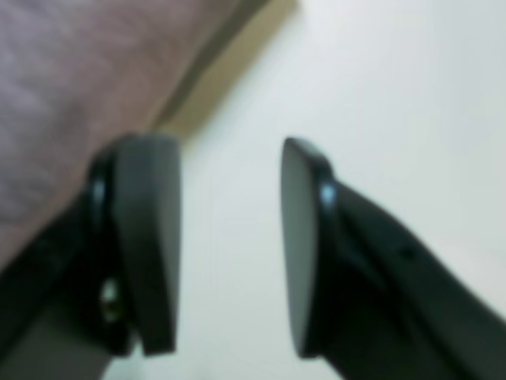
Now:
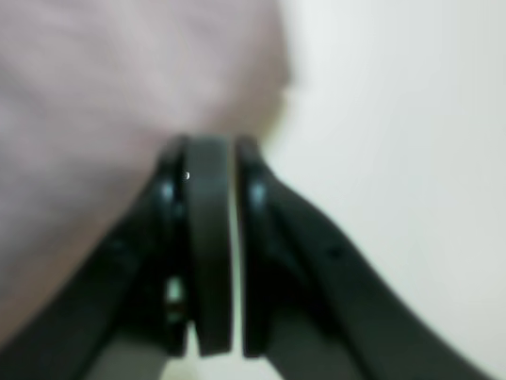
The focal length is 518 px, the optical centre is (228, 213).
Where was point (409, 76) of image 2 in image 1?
out of view
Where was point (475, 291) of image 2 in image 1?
out of view
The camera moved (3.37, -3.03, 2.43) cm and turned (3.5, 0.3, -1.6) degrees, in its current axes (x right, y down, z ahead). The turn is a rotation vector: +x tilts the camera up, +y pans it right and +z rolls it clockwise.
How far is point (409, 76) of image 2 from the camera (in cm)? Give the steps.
In image 1: out of view, so can't triangulate
Estimated depth ≈ 21.6 cm
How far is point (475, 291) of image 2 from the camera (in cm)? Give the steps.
In image 1: out of view, so can't triangulate
Estimated depth ≈ 20.8 cm
